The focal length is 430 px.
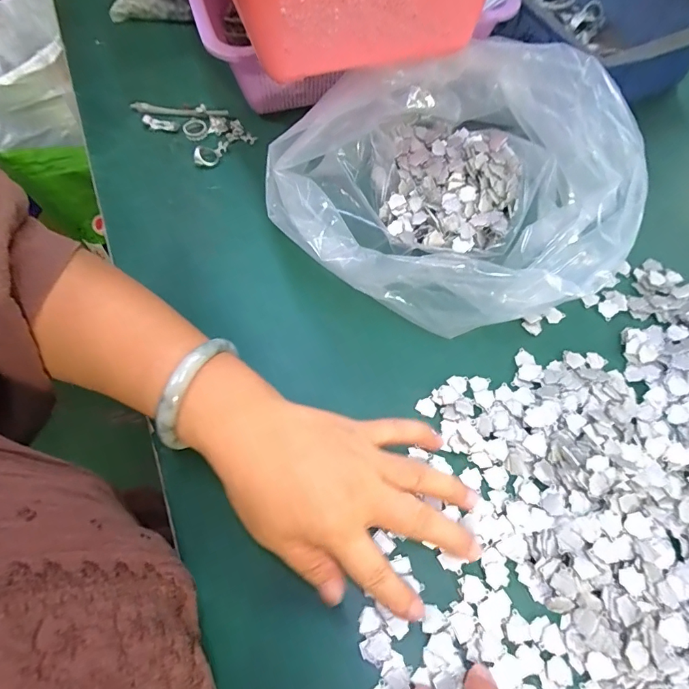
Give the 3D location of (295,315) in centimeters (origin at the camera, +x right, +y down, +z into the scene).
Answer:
(-4.0, -2.4, 35.3)

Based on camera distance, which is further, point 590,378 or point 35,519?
point 590,378

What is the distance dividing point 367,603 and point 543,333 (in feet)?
0.761

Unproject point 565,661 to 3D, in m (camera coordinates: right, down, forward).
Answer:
(0.124, 0.177, 0.241)

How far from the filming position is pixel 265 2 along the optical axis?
281 mm

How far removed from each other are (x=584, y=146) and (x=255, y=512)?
34.9 cm

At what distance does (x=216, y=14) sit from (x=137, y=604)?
0.581 m

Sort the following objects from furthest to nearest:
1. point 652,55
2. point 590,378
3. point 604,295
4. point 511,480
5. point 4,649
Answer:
point 652,55 → point 604,295 → point 590,378 → point 511,480 → point 4,649

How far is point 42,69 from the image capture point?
1.978ft

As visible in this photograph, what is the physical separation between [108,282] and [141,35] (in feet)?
1.520

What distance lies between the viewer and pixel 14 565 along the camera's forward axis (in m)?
0.155

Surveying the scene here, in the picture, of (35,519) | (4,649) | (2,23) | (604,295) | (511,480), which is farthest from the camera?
(2,23)

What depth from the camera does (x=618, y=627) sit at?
0.238 meters

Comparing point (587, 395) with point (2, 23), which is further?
point (2, 23)

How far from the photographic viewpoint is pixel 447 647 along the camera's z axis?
241 mm

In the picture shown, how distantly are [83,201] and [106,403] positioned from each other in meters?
0.534

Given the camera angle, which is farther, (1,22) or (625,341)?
(1,22)

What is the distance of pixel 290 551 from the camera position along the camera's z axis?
238 mm

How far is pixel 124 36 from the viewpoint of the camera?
0.539m

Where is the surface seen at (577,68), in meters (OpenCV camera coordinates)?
(0.171, -0.204, 0.317)

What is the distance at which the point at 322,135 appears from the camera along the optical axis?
340 millimetres

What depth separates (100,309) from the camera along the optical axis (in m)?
0.238

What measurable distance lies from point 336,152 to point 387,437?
0.777 feet
